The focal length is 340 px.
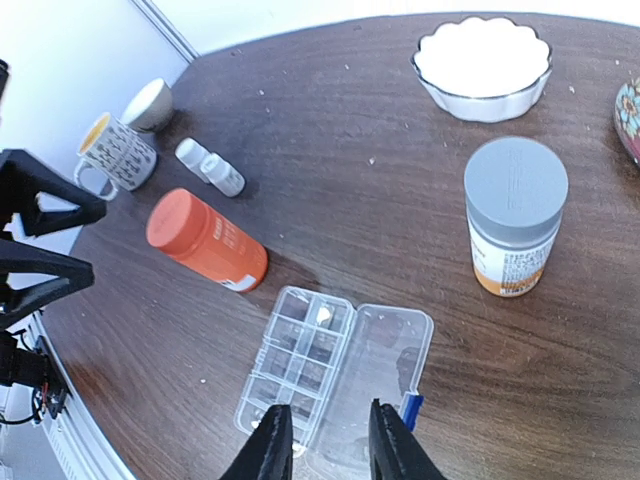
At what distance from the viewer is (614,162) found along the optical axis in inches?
8.28

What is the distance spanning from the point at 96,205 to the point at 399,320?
228 mm

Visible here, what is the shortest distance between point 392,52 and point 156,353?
465 millimetres

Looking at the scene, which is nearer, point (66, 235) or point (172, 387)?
point (172, 387)

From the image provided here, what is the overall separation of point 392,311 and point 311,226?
4.53 inches

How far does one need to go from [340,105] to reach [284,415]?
36.1cm

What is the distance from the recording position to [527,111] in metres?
0.269

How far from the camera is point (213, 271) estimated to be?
27.3 centimetres

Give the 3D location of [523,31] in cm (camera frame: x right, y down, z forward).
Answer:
(20.2, -20.9, 25.9)

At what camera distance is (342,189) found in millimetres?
321

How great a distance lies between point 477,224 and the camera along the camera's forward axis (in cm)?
15.3

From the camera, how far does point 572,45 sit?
27.6cm

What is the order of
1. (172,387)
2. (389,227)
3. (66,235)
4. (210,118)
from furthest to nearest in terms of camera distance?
(66,235), (210,118), (172,387), (389,227)

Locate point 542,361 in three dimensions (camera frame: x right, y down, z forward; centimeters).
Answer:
(14.5, 8.3, 18.3)

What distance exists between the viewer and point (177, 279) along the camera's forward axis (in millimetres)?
368

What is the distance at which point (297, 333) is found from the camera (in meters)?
0.263

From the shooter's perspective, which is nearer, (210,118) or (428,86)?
(428,86)

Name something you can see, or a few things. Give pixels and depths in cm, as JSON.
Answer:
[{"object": "patterned mug", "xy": [118, 150], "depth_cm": 45.4}]
